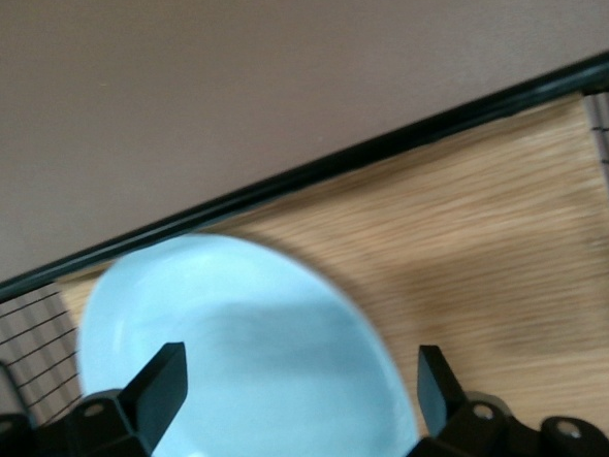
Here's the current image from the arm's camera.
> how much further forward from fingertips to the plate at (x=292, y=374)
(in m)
The plate at (x=292, y=374) is 0.035 meters ahead.
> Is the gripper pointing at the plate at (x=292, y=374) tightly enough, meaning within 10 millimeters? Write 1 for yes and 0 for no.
0
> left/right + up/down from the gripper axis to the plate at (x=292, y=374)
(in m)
It's 0.009 meters to the left and 0.027 meters down in the gripper's frame.
